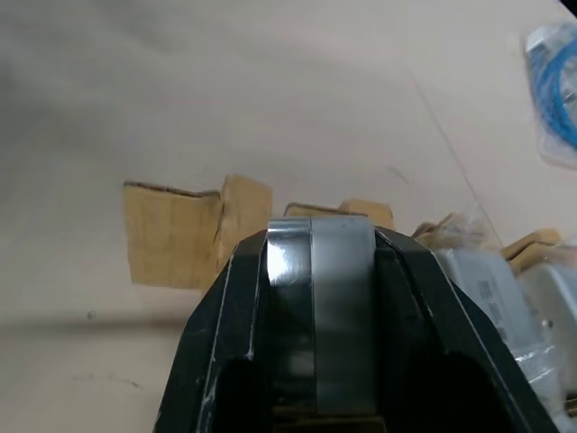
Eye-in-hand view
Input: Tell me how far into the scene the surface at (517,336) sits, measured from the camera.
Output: Close to 8.7 cm.
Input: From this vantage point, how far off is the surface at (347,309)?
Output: About 7.0 cm.
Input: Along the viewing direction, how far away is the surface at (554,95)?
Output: About 28.7 cm from the camera.
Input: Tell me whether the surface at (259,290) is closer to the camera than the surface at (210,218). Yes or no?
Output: Yes.
